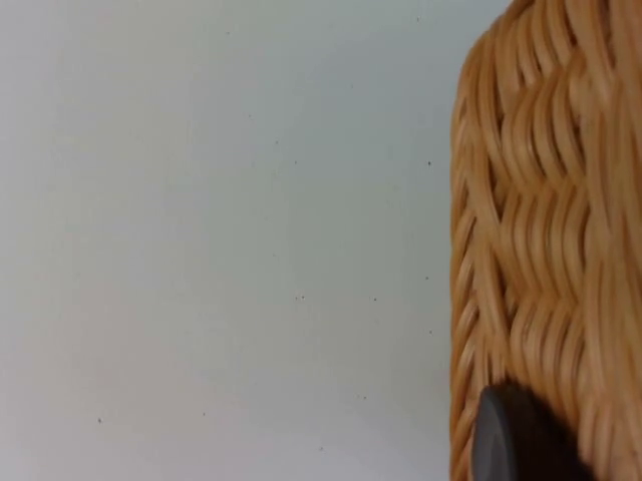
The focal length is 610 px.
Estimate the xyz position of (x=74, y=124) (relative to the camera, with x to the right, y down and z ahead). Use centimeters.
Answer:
(-9.1, -4.6, 22.5)

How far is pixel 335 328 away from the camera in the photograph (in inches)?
10.25

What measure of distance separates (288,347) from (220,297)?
3.5 centimetres

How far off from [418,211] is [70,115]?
0.486ft

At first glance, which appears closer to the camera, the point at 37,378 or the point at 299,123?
the point at 37,378

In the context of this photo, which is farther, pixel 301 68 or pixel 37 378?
pixel 301 68

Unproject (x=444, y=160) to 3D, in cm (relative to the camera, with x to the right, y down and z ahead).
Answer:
(5.6, -4.2, 28.6)

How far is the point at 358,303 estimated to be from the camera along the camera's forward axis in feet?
0.870

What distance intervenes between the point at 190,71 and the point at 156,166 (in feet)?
0.133

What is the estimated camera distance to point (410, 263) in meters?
0.276

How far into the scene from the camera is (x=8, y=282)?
0.214m

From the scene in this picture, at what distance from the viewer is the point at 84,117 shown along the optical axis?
8.94 inches

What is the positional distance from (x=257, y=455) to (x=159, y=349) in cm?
5.8

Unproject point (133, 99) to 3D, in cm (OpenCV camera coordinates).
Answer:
(-7.2, -5.7, 23.4)

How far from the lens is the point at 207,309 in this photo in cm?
24.0

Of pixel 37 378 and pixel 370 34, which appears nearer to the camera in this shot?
pixel 37 378

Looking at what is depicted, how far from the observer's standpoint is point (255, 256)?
0.816 ft

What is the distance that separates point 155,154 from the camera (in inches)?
9.29

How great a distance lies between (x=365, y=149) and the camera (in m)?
0.270

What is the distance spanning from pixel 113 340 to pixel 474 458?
0.150m

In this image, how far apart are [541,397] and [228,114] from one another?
0.599 ft
